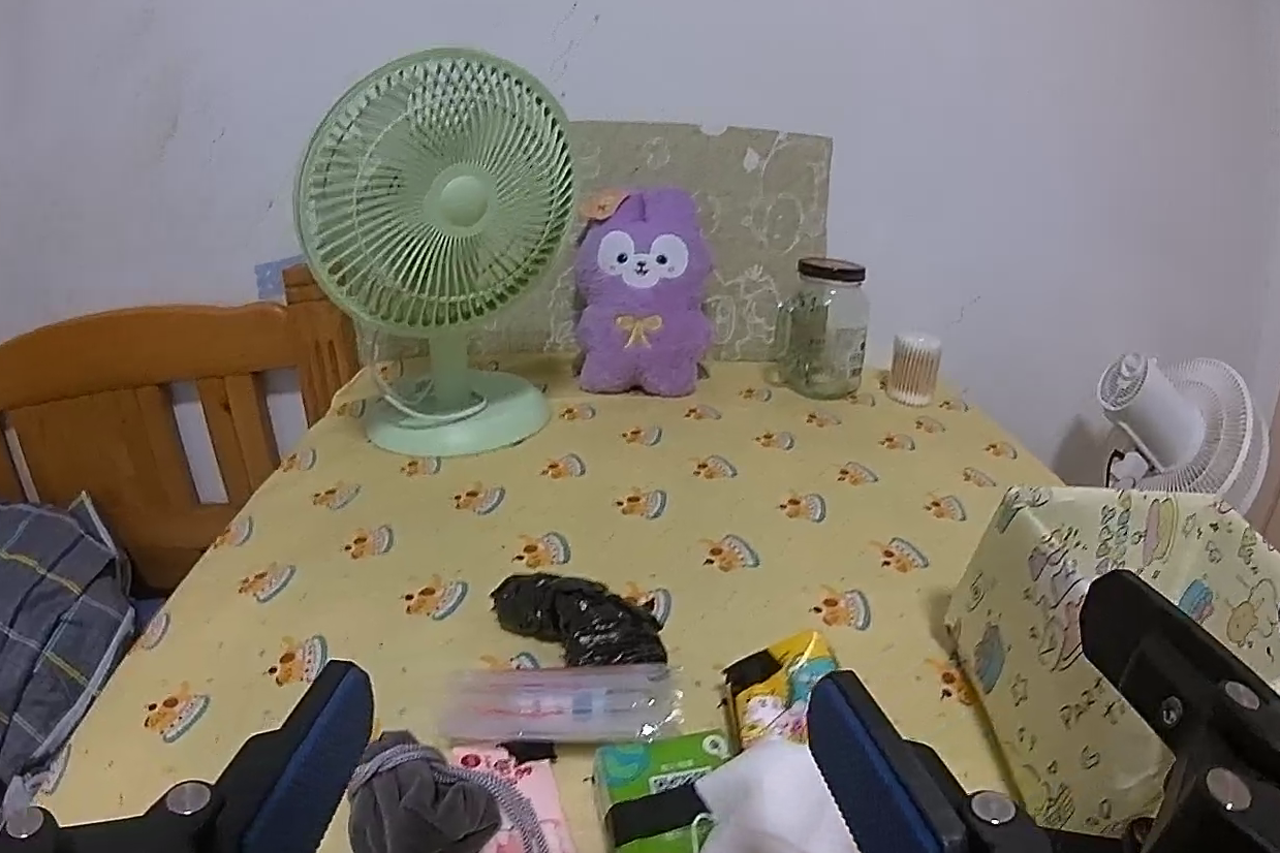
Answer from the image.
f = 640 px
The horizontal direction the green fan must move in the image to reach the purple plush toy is right.
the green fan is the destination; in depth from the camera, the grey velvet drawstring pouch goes farther
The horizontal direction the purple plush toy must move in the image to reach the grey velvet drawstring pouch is left.
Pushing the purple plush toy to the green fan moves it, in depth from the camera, closer
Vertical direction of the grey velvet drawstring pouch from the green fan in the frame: down
